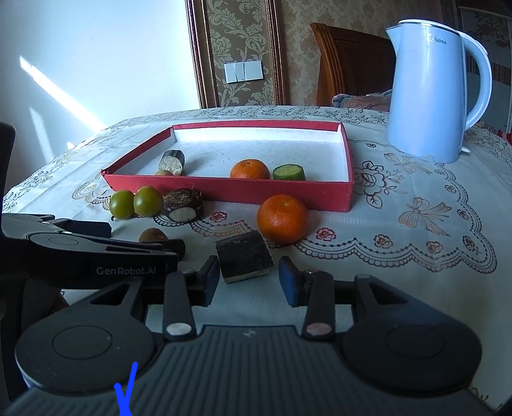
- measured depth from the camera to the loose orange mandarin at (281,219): 18.4 cm
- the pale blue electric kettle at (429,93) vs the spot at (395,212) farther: the pale blue electric kettle at (429,93)
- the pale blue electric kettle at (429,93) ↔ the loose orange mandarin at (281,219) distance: 31.8 cm
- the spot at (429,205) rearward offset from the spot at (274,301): 5.8 cm
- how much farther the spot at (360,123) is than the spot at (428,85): 20.3 cm
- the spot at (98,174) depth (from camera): 37.9 cm
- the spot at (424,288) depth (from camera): 13.3 cm
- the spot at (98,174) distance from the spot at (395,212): 46.7 cm
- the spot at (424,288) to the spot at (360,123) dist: 41.7 cm
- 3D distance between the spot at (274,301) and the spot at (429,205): 20.2 cm
